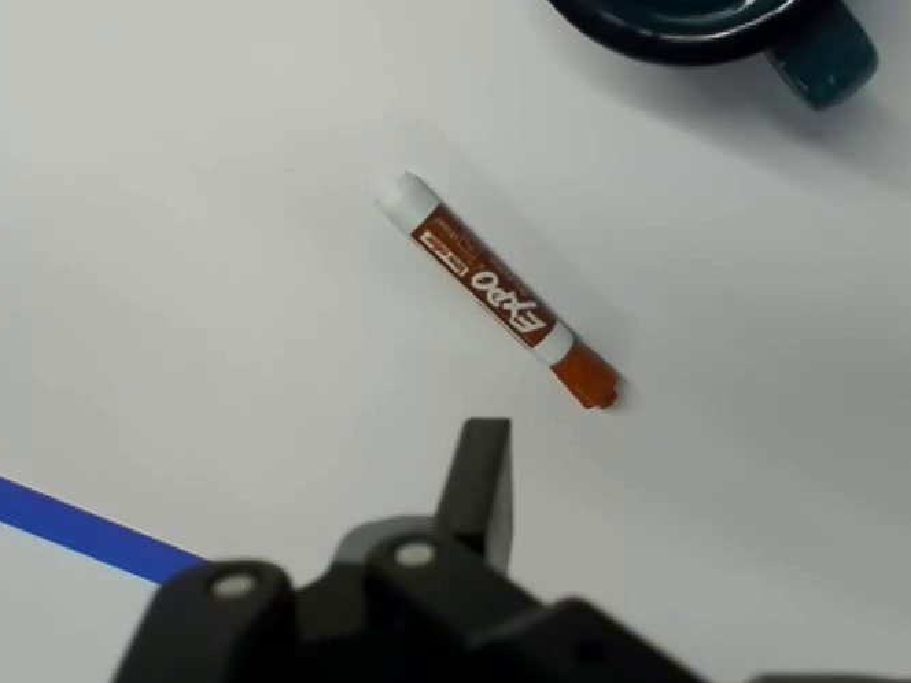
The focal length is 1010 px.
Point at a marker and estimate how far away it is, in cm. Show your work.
Pixel: (406, 199)
Edges: (389, 183), (611, 403)
Size in pixels = √((611 − 389)² + (403 − 183)²) = 313 px
True size ≈ 12.1 cm
Depth = focal length × true size / size in pixels = 1010 × 12.1 / 313 = 39.0 cm
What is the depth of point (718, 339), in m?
0.40
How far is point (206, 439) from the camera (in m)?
0.43
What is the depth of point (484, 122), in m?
0.37
